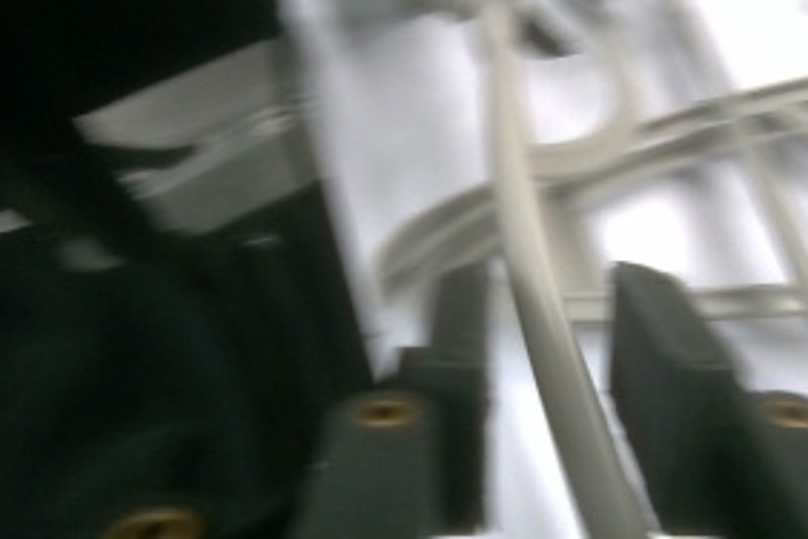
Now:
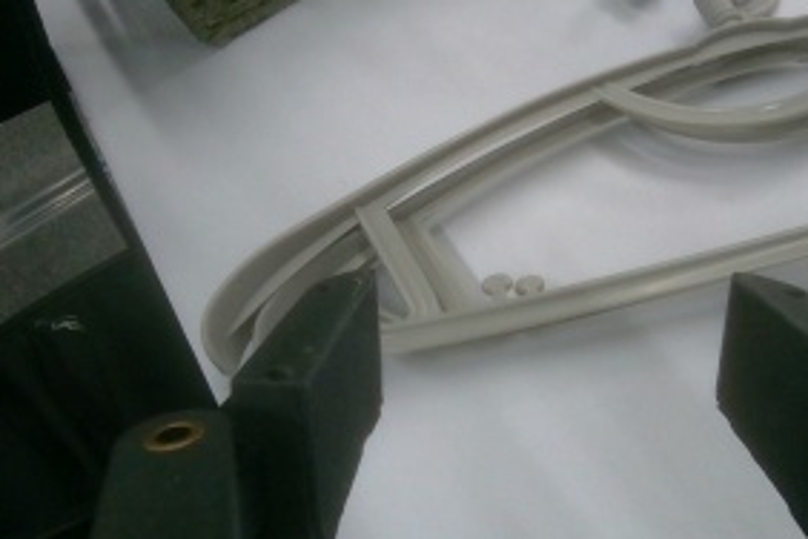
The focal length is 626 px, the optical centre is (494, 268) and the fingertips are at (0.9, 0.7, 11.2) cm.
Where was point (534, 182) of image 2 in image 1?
[688, 182]
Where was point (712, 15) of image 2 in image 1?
out of view
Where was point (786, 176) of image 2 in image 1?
out of view
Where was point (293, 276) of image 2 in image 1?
[450, 237]
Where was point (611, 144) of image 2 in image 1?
[778, 155]
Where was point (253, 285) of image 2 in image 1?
[416, 239]
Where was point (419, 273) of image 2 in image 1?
[559, 252]
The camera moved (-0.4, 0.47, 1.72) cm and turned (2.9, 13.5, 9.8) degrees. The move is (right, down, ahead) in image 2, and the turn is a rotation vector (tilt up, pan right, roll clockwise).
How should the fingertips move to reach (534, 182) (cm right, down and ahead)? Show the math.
Same point in image 1: (688, 182)
Lens distortion: small
With the camera's turn undone = (688, 182) rotated by (-2.9, -13.5, -9.8) degrees = (521, 199)
Shift in y = 199 - 182 = 17 px
Pixels from centre = 199 - 268 = -69 px
Depth = (focal length * move down - pixels from centre * move ahead) / shift = (626 * 0.47 - (-69) * 1.72) / 17 = (294.22 - (-118.68)) / 17 = 412.9 / 17 = 24.3 cm
Right of the camera = (x - centre x) * depth / focal length = (534 - 494) * 24.3 / 626 = 1.6 cm
Down from the camera = (y - centre y) * depth / focal length = (182 - 268) * 24.3 / 626 = -3.3 cm
Offset = (right, down, depth) - fingertips = (1.6, -3.3, 24.3) - (0.9, 0.7, 11.2) = (0.7, -4.0, 13.1) cm
Between the fingers? no
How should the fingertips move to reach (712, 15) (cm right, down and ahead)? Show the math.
Same point in image 1: out of view, so can't triangulate
Depth: about 25.7 cm
Right of the camera = (x - centre x) * depth / focal length = (712 - 494) * 25.7 / 626 = 8.9 cm
Down from the camera = (y - centre y) * depth / focal length = (15 - 268) * 25.7 / 626 = -10.4 cm
Offset = (right, down, depth) - fingertips = (8.9, -10.4, 25.7) - (0.9, 0.7, 11.2) = (8.0, -11.1, 14.5) cm
Between the fingers? no
